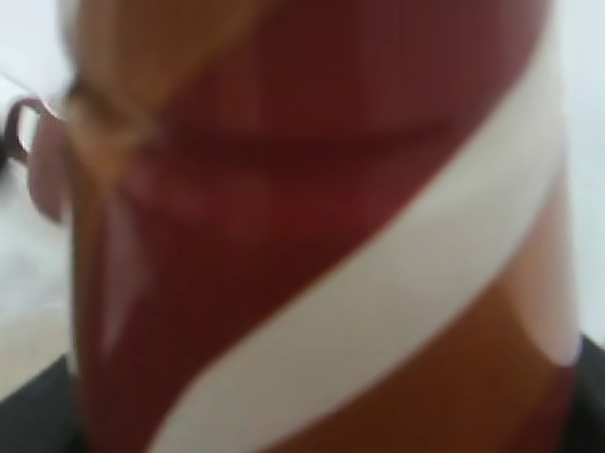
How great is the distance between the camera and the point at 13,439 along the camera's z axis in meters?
0.079

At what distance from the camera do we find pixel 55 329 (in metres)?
0.397

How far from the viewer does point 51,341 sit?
390 mm

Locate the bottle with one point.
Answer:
[312, 236]

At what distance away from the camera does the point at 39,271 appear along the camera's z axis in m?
0.415

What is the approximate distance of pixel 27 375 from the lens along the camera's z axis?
0.365 meters

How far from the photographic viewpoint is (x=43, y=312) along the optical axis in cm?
39.7
